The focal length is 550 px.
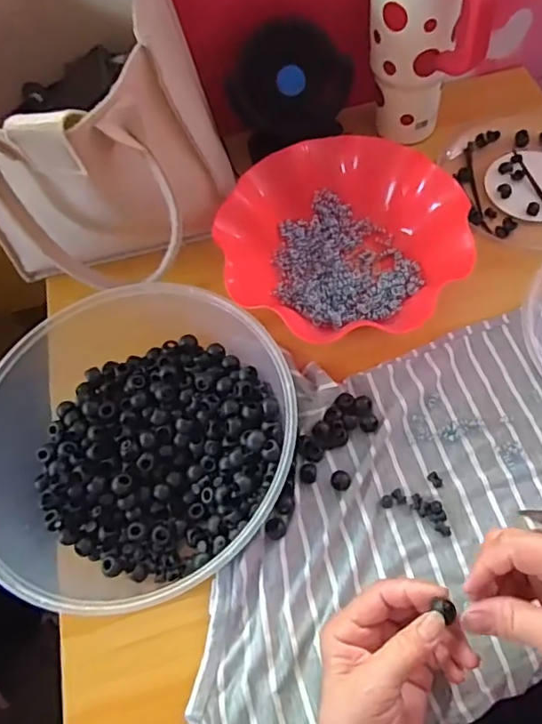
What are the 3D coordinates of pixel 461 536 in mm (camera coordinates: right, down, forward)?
(146, 133, 415)

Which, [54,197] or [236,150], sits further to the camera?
[236,150]

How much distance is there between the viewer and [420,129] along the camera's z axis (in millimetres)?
588

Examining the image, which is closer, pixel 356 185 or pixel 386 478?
pixel 386 478

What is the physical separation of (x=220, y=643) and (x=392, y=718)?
0.14 m

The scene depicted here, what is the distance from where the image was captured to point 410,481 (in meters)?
0.44

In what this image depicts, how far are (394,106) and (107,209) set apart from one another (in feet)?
1.07

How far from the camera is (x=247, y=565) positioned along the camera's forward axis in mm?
423

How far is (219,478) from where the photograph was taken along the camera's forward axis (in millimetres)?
431

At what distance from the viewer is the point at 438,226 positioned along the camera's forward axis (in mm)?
482

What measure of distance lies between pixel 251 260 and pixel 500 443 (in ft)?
0.91

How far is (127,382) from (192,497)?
10.9cm

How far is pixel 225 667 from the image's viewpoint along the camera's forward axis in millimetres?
400

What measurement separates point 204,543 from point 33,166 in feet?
1.00

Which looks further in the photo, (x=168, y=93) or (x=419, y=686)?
(x=168, y=93)

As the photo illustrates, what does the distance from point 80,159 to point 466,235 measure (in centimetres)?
31.4

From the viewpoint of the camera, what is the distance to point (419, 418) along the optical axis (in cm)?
45.8

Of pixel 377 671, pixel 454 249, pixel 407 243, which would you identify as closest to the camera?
pixel 377 671

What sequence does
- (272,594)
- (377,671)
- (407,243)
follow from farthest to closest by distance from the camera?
1. (407,243)
2. (272,594)
3. (377,671)

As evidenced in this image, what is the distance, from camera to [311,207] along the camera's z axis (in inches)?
22.17

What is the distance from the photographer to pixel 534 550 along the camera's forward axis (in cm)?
30.8

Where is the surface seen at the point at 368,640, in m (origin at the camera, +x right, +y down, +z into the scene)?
(0.063, 0.177, 0.354)

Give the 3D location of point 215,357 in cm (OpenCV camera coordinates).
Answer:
(-4.5, -0.4, 46.2)
